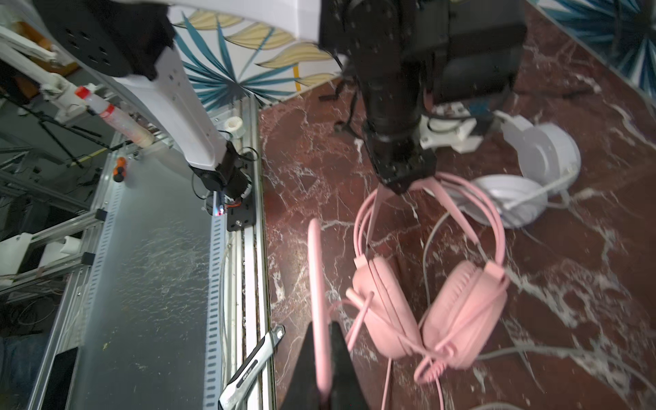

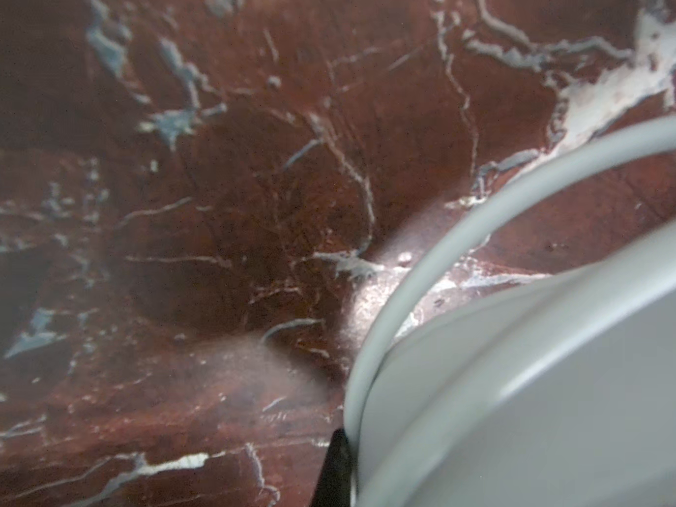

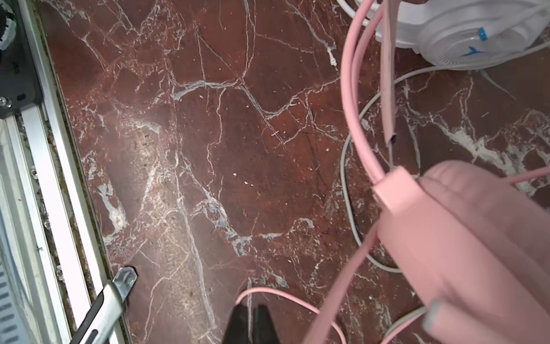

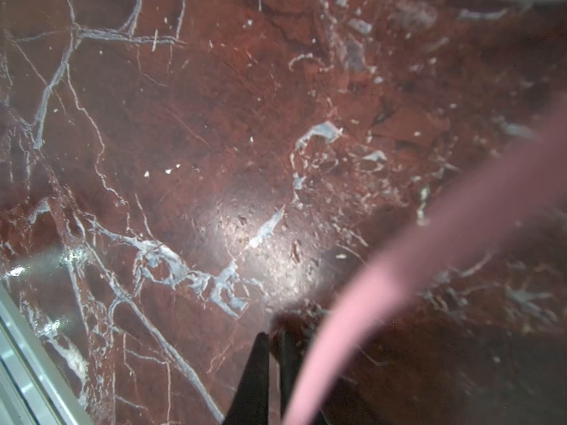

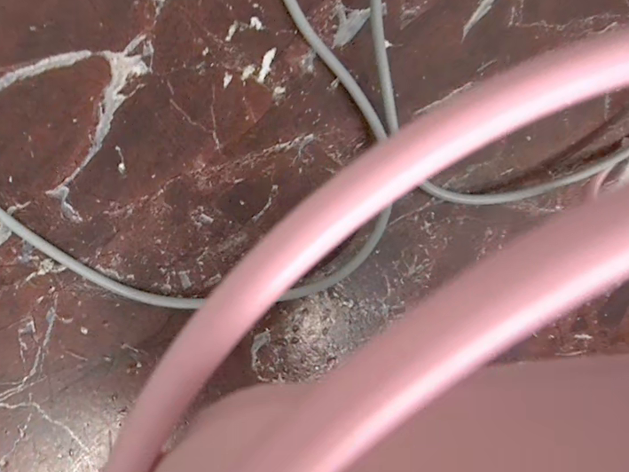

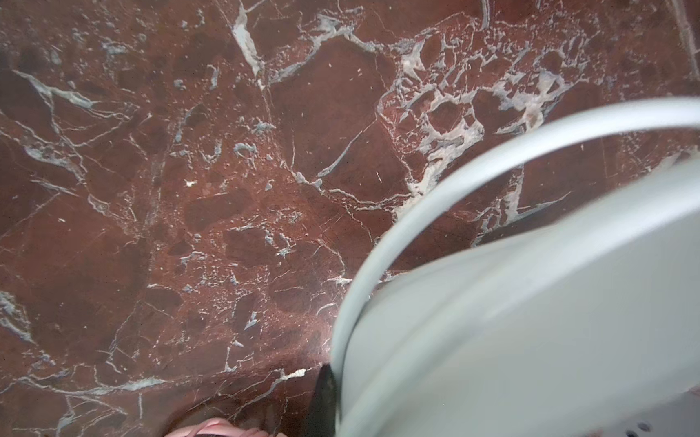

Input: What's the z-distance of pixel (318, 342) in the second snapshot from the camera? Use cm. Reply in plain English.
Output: The estimated depth of pixel (318, 342) in the second snapshot from the camera is 10.0 cm.
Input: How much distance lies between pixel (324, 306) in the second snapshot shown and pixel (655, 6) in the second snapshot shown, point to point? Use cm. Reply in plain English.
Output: Taking depth into account, pixel (324, 306) in the second snapshot shown and pixel (655, 6) in the second snapshot shown are 10.7 cm apart.
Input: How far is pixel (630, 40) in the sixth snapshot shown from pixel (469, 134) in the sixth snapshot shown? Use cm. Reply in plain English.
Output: The estimated distance from pixel (469, 134) in the sixth snapshot shown to pixel (630, 40) in the sixth snapshot shown is 13.7 cm.
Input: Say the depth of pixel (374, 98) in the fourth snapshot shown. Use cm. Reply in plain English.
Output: Looking through the camera, pixel (374, 98) in the fourth snapshot shown is about 8.1 cm away.
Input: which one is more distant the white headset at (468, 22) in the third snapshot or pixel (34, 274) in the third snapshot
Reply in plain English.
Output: When the white headset at (468, 22) in the third snapshot and pixel (34, 274) in the third snapshot are compared by camera distance, the farther is pixel (34, 274) in the third snapshot.
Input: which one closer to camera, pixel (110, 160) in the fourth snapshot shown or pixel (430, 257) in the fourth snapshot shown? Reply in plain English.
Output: Of pixel (110, 160) in the fourth snapshot shown and pixel (430, 257) in the fourth snapshot shown, the one in front from the camera's view is pixel (430, 257) in the fourth snapshot shown.
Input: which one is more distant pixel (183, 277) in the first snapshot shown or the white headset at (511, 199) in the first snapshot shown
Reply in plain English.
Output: Between pixel (183, 277) in the first snapshot shown and the white headset at (511, 199) in the first snapshot shown, the greater distance from the camera belongs to pixel (183, 277) in the first snapshot shown.
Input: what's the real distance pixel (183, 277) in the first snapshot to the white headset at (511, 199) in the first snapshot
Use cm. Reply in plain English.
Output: The 3D distance between pixel (183, 277) in the first snapshot and the white headset at (511, 199) in the first snapshot comes to 62.1 cm.
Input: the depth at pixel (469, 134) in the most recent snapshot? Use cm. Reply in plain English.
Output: Judging by eye, pixel (469, 134) in the most recent snapshot is 21.6 cm from the camera.
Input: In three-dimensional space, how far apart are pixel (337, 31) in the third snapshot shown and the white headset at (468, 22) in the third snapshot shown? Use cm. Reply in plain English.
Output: The distance from pixel (337, 31) in the third snapshot shown to the white headset at (468, 22) in the third snapshot shown is 12.3 cm.
